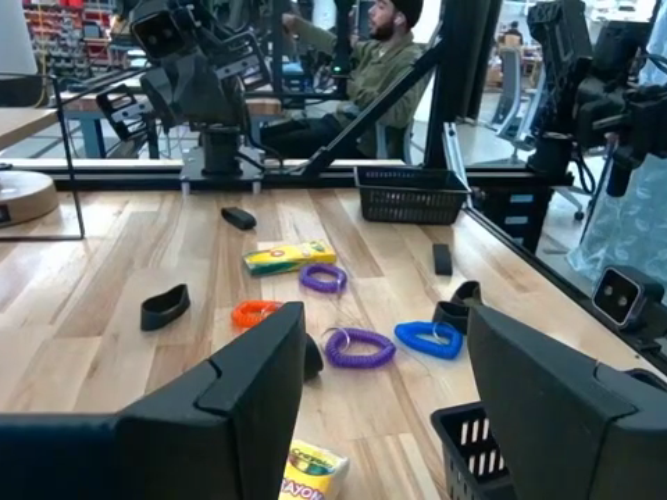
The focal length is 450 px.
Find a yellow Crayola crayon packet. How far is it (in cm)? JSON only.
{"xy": [284, 259], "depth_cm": 48.6}
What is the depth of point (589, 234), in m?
2.428
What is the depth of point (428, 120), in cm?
77.4
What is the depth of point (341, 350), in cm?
37.2
